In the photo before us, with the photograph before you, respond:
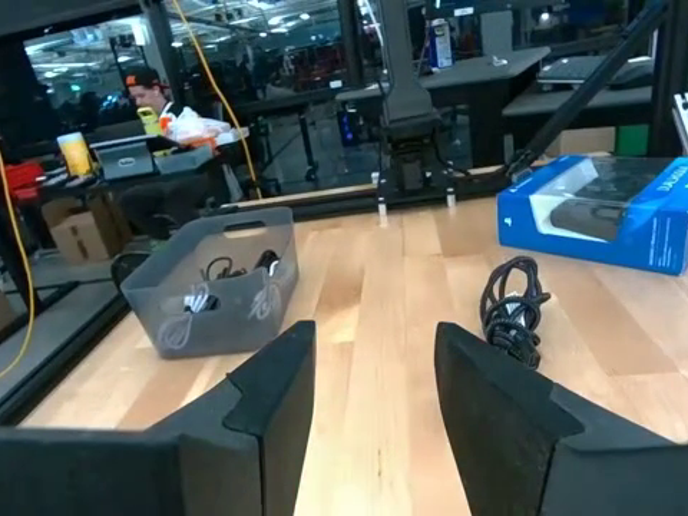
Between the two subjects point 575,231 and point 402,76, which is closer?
point 575,231

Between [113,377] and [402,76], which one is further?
[402,76]

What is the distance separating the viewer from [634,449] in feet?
0.150

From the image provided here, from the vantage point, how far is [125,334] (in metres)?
0.511

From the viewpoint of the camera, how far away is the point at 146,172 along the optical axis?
6.542 feet

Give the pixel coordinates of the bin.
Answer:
(225,280)

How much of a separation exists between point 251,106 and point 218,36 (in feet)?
1.717

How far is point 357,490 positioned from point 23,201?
2257 millimetres

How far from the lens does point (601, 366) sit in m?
0.344

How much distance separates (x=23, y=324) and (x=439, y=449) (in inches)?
124.90

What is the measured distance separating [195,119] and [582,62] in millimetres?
1738

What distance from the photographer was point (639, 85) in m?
0.953

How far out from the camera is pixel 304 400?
0.087 m

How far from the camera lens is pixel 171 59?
3038mm

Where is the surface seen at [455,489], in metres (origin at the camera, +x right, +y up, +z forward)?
(0.064, -0.134, 0.267)

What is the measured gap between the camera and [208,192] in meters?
2.482

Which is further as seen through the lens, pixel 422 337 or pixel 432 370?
pixel 422 337

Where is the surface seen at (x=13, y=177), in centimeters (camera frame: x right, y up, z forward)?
(-145.7, 35.7, 199.7)
